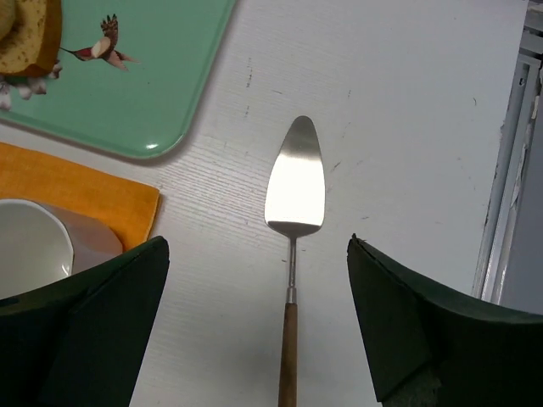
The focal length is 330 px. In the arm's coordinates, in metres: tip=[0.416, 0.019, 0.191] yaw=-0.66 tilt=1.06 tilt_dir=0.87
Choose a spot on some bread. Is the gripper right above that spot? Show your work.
Bread: pixel (29, 50)
Going straight down, the gripper lands at: (254, 256)
Gap right in the image ≈ -0.212 m
Gap up in the image ≈ 0.187 m
Image right, in the arm's axes = (cos(yaw), sin(yaw)) = (cos(-0.66), sin(-0.66)) = (0.790, -0.613)
Image up, in the arm's axes = (-sin(yaw), cos(yaw)) = (0.613, 0.790)
Move = gap right × image right + gap up × image up = -0.212 × (0.790, -0.613) + 0.187 × (0.613, 0.790) = (-0.053, 0.278) m
New position = tip + move = (0.416, 0.019) + (-0.053, 0.278) = (0.363, 0.297) m
Distance to move = √((-0.053)² + 0.278²) = 0.283 m
Lined up (within 0.02 m)? 0.283 ≥ 0.02, so no
